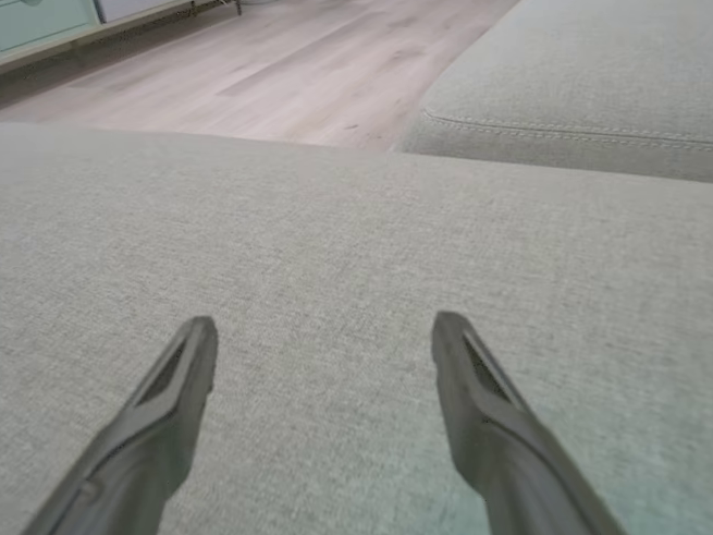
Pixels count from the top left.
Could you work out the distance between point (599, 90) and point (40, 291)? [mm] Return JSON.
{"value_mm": 415}
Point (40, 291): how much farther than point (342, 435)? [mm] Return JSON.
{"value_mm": 68}
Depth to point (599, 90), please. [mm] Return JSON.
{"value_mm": 434}
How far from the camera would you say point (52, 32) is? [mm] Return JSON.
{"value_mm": 1940}
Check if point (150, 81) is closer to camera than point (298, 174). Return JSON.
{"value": false}
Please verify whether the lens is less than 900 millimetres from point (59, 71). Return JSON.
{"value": false}
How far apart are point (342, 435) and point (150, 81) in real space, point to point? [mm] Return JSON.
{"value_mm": 2085}
